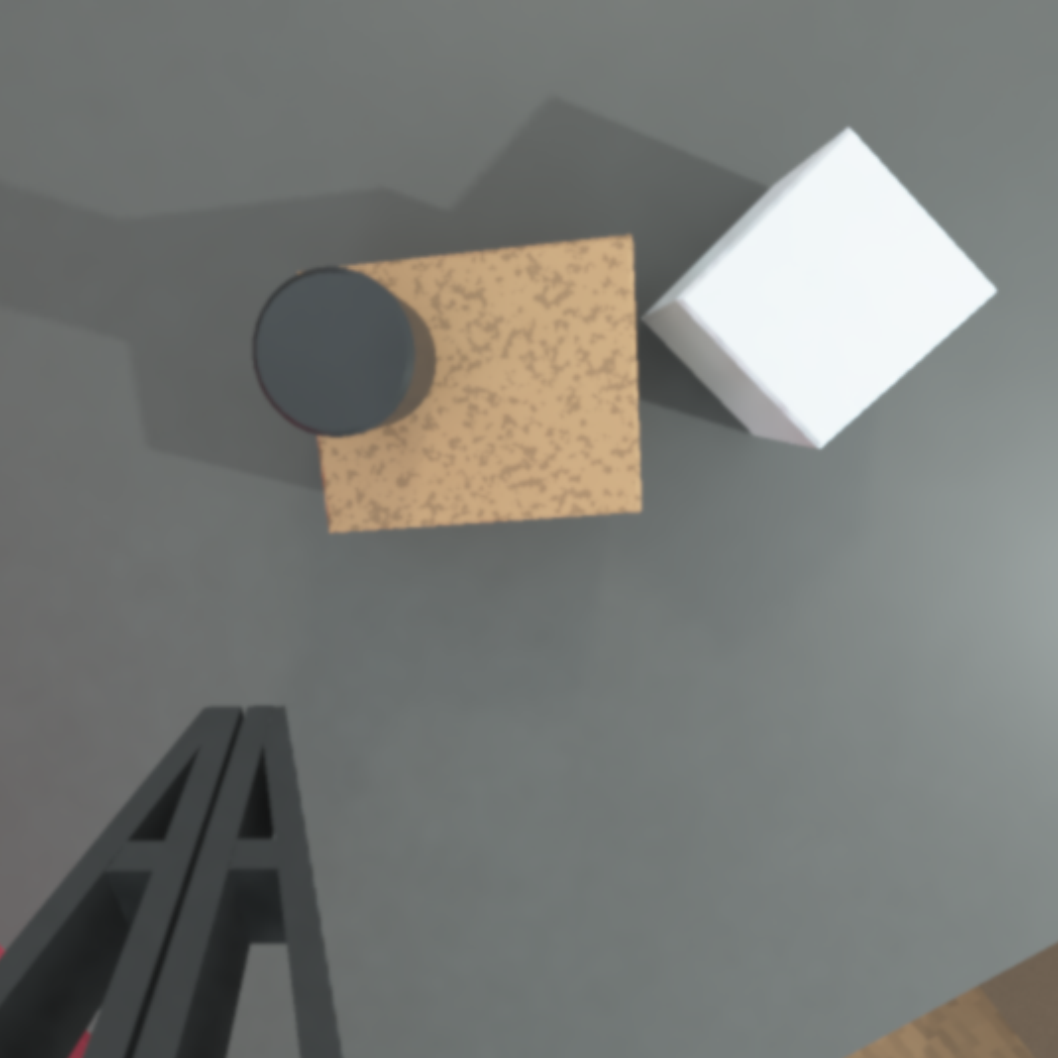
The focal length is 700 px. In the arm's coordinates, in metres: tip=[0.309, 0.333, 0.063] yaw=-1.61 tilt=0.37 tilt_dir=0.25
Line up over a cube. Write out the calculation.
Cube: pixel (819, 298)
Spot straight below the gripper: (385, 563)
Offset right in the image ≈ 0.092 m
Offset up in the image ≈ 0.063 m
Image right, in the arm's axes = (cos(yaw), sin(yaw)) = (cos(-1.61), sin(-1.61)) = (-0.039, -0.999)
Image up, in the arm's axes = (-sin(yaw), cos(yaw)) = (0.999, -0.039)
Move = offset right × image right + offset up × image up = 0.092 × (-0.039, -0.999) + 0.063 × (0.999, -0.039) = (0.059, -0.094) m
Goal = tip + move = (0.309, 0.333) + (0.059, -0.094) = (0.368, 0.239) m
Length of the move = √(0.059² + (-0.094)²) = 0.111 m
Lined up already (within 0.02 m)? 0.111 ≥ 0.02, so no
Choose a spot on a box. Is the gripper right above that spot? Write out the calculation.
Box: pixel (504, 395)
Spot straight below the gripper: (385, 563)
Offset right in the image ≈ 0.033 m
Offset up in the image ≈ 0.045 m
Image right, in the arm's axes = (cos(yaw), sin(yaw)) = (cos(-1.61), sin(-1.61)) = (-0.039, -0.999)
Image up, in the arm's axes = (-sin(yaw), cos(yaw)) = (0.999, -0.039)
Move = offset right × image right + offset up × image up = 0.033 × (-0.039, -0.999) + 0.045 × (0.999, -0.039) = (0.044, -0.035) m
Goal = tip + move = (0.309, 0.333) + (0.044, -0.035) = (0.353, 0.298) m
Length of the move = √(0.044² + (-0.035)²) = 0.056 m
Lined up (within 0.02 m)? 0.056 ≥ 0.02, so no
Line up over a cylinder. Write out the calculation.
Cylinder: pixel (341, 353)
Spot straight below the gripper: (385, 563)
Offset right in the image ≈ 0.008 m (measured in the arm's xy plane; from this camera angle, the point appears left of the landing spot)
Offset up in the image ≈ 0.052 m
Image right, in the arm's axes = (cos(yaw), sin(yaw)) = (cos(-1.61), sin(-1.61)) = (-0.039, -0.999)
Image up, in the arm's axes = (-sin(yaw), cos(yaw)) = (0.999, -0.039)
Move = offset right × image right + offset up × image up = 0.008 × (-0.039, -0.999) + 0.052 × (0.999, -0.039) = (0.052, -0.010) m
Goal = tip + move = (0.309, 0.333) + (0.052, -0.010) = (0.361, 0.323) m
Length of the move = √(0.052² + (-0.010)²) = 0.053 m
Lined up already (within 0.02 m)? 0.053 ≥ 0.02, so no
